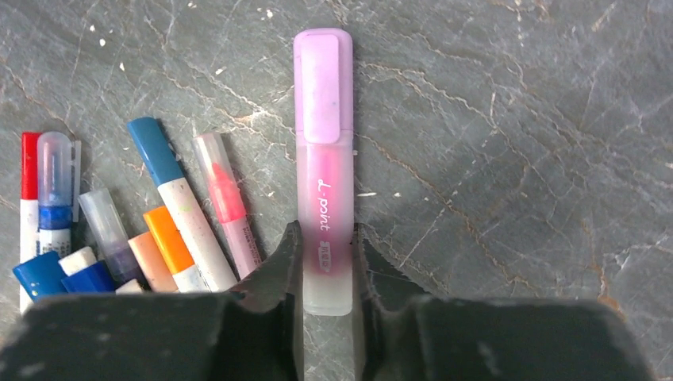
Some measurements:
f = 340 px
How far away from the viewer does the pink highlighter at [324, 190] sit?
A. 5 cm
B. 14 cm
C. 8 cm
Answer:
B.
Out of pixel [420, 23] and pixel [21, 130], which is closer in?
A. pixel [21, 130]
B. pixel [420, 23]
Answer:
B.
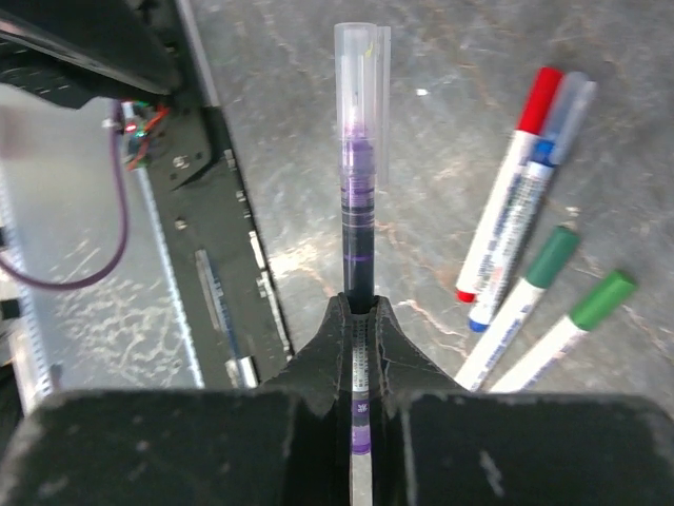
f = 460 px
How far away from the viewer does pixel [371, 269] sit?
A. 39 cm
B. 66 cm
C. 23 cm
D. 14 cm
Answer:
D.
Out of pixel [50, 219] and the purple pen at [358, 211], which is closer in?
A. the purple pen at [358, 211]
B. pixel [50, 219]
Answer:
A.
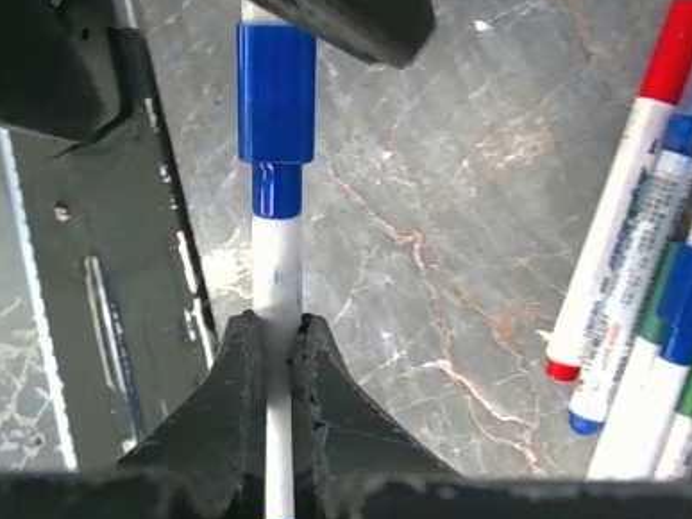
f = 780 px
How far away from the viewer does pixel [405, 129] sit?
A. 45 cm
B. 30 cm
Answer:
B.
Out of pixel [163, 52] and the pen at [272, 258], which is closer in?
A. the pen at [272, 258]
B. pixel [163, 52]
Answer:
A.
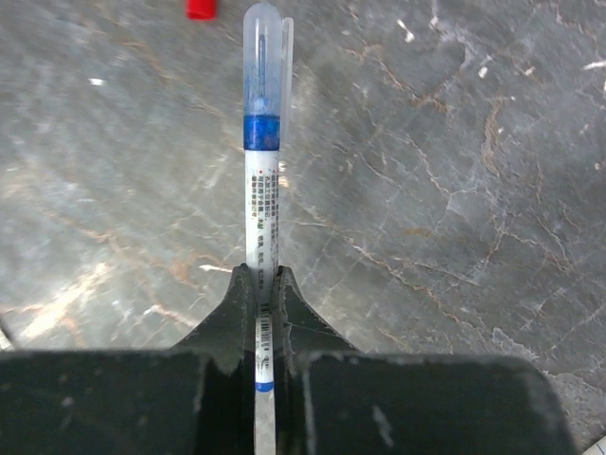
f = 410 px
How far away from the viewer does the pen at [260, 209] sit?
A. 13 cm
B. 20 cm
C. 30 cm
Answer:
A.
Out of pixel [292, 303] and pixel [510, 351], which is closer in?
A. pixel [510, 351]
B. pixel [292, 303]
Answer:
B.
